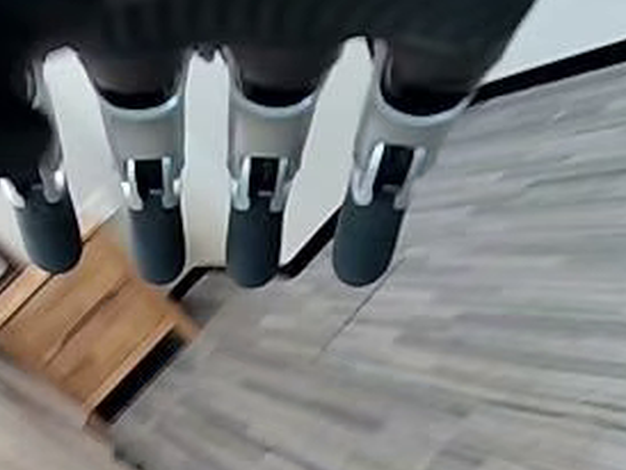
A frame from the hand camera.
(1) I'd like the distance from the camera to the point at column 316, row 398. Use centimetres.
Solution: It's roughly 119.8 centimetres from the lens.
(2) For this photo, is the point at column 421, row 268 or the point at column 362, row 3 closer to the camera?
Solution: The closer one is the point at column 362, row 3.
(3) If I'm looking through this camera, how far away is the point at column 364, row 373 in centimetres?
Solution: Depth: 117.5 centimetres.
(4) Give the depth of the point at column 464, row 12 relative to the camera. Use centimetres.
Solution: That's 9.0 centimetres.
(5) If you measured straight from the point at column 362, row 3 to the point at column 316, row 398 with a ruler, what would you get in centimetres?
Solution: 115.2 centimetres
